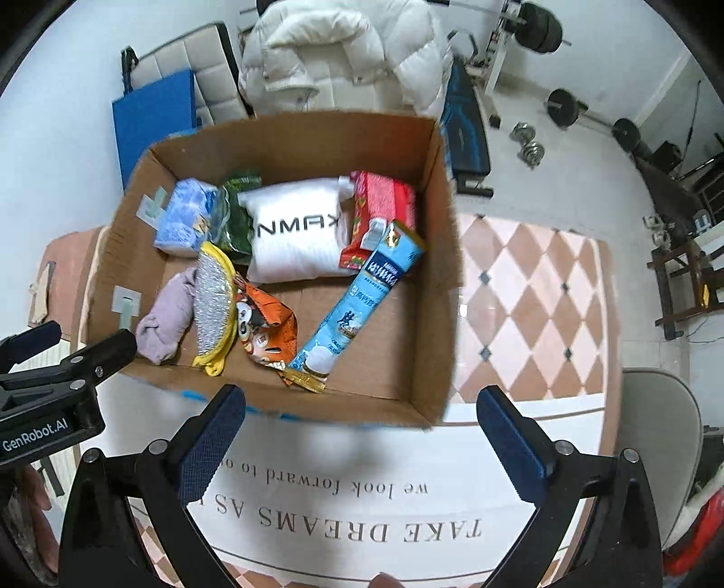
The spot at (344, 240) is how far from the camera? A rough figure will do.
Around 24 centimeters.
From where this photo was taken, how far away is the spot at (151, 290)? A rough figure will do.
Depth: 27 centimeters.
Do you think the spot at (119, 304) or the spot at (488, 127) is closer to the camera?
Looks like the spot at (119, 304).
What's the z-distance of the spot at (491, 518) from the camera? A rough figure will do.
22 centimeters.
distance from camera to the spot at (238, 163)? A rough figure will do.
Its depth is about 26 centimeters.
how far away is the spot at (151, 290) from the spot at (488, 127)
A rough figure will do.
I'd say 160 centimeters.
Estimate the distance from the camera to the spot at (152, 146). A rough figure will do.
Depth: 22 centimeters.
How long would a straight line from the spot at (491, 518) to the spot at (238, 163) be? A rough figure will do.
Close to 49 centimeters.
